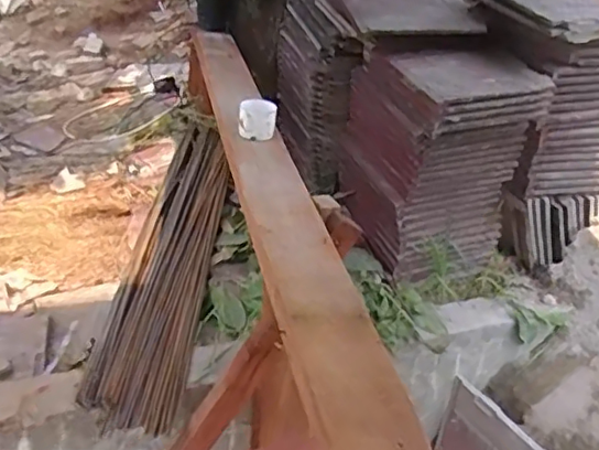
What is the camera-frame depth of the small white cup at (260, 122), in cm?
141.6
